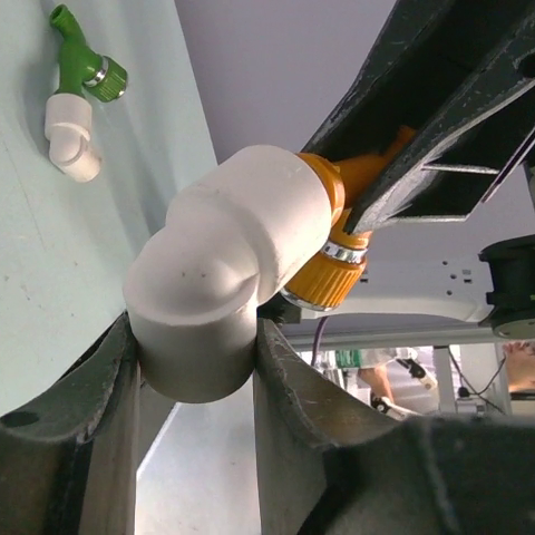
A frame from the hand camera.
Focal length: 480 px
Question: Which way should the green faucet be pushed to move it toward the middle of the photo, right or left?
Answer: right

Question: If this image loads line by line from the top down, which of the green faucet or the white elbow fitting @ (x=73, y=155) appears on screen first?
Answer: the green faucet

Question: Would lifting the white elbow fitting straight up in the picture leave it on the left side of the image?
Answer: yes

